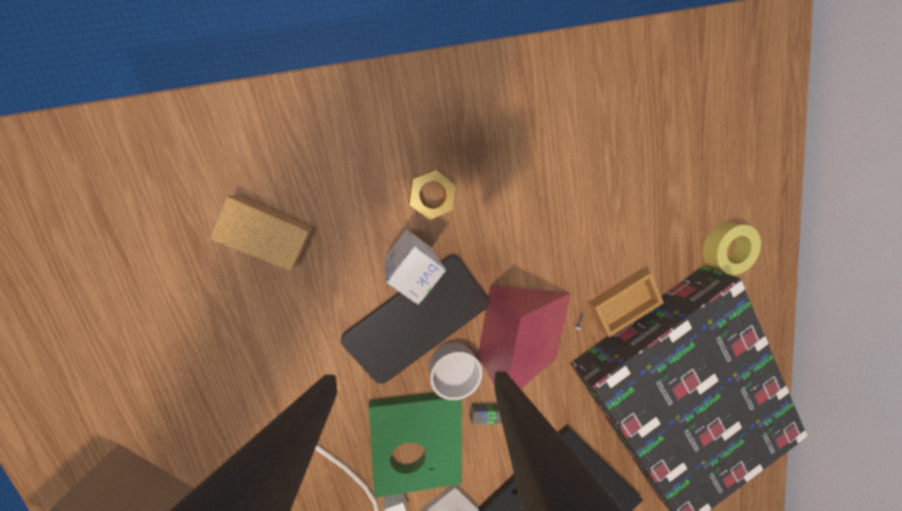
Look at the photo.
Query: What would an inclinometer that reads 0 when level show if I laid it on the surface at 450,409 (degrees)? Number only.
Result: 0
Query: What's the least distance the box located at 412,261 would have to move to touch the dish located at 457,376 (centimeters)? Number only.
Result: 8.4
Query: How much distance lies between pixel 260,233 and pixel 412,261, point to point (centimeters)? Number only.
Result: 13.5
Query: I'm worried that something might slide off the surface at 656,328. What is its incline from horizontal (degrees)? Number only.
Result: 90
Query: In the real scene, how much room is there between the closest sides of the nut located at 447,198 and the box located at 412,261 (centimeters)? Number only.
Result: 2.1
